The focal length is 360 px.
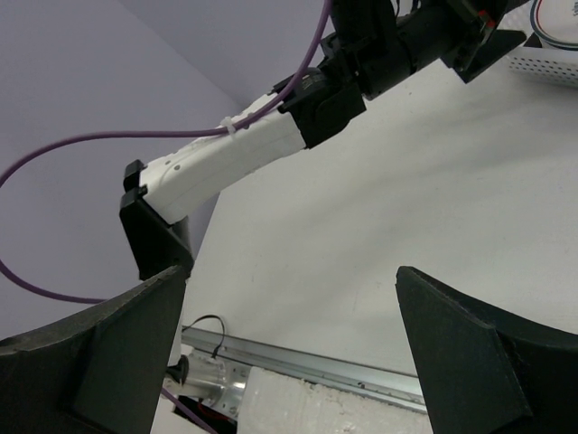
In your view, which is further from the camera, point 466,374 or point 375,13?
point 375,13

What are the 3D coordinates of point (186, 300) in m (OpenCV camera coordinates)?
(-0.263, 0.199, 0.871)

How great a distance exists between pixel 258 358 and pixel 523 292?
42.2 centimetres

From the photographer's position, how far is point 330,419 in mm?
475

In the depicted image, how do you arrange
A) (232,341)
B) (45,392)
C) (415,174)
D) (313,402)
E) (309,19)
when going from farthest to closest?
(309,19) → (232,341) → (415,174) → (313,402) → (45,392)

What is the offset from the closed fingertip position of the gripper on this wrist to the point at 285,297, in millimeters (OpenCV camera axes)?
(-12, 117, 493)

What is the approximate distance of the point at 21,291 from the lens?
70.7cm

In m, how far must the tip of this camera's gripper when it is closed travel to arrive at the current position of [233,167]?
0.250

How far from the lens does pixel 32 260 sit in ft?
2.373

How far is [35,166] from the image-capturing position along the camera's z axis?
74.2 centimetres

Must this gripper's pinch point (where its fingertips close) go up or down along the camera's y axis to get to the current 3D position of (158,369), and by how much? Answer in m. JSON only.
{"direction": "down", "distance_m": 0.027}

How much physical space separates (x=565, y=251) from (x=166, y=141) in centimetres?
88.0

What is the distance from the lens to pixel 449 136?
553 millimetres

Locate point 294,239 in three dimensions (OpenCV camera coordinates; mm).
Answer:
(3, 39, 696)

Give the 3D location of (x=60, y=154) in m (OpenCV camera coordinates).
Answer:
(-0.514, -0.144, 0.775)

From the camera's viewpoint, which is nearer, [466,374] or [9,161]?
[466,374]

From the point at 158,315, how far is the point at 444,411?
3.71 inches

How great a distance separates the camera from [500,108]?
20.19 inches

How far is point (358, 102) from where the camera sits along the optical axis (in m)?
0.363

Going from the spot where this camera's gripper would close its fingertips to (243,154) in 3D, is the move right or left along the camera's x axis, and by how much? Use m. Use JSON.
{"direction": "left", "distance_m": 0.050}

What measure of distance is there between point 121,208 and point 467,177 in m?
0.447

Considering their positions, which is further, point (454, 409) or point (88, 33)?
point (88, 33)

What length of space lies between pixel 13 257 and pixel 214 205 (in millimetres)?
467

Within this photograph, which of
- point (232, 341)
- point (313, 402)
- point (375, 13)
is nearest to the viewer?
point (375, 13)

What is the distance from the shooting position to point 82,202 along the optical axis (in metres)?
0.795

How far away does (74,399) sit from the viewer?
7.4 centimetres

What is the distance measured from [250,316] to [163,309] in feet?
1.900
